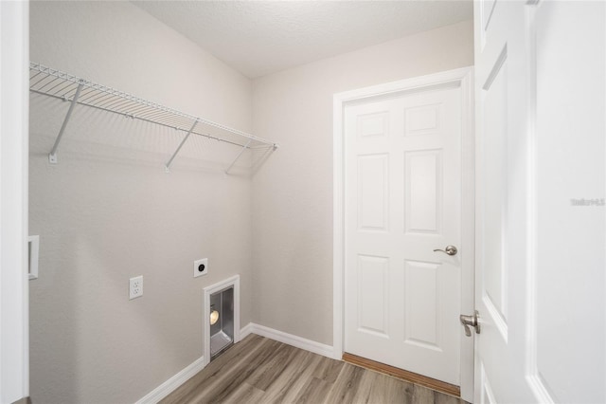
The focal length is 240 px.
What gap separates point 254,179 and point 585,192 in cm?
232

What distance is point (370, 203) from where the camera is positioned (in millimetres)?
1973

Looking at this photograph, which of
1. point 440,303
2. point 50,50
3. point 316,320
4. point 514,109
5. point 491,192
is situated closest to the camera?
point 514,109

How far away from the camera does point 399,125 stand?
1852mm

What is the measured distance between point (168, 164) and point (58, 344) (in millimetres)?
1103

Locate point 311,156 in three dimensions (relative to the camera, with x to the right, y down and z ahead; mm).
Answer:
(80, -399, 2150)

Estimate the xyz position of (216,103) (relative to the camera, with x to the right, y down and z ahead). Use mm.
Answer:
(-736, -832, 2059)

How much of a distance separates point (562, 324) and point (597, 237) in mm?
143

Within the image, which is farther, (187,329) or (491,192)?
(187,329)

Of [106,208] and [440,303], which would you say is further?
[440,303]

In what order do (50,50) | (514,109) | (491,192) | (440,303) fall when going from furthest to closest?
(440,303), (50,50), (491,192), (514,109)

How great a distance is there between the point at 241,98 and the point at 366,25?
4.09ft

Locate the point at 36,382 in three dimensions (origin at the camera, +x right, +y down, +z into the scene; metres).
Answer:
(-1.23, 0.83, 1.12)

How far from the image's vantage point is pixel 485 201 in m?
0.72

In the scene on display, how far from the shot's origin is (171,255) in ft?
5.61

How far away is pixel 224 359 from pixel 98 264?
126cm

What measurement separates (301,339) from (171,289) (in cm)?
120

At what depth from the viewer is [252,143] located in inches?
95.4

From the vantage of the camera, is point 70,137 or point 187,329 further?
point 187,329

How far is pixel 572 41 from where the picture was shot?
0.32m

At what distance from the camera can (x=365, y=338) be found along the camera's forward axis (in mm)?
1993

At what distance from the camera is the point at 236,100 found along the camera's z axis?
2271 mm

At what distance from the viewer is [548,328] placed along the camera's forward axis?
37cm
